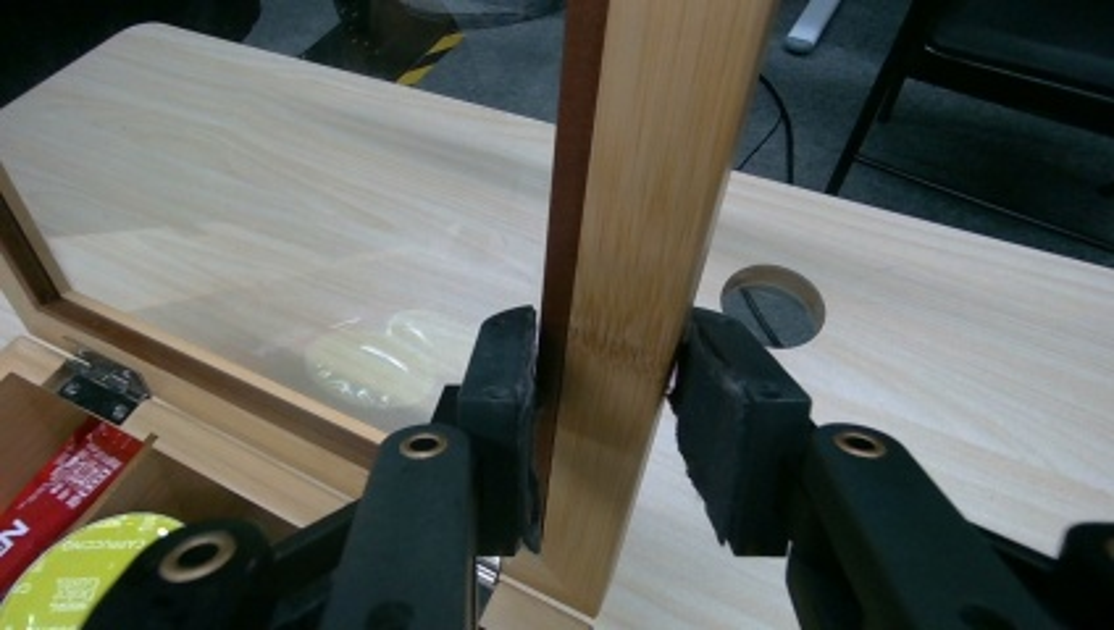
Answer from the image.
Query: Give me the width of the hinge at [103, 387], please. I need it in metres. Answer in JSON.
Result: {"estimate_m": 0.018}
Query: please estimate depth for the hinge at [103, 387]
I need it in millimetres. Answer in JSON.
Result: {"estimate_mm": 196}
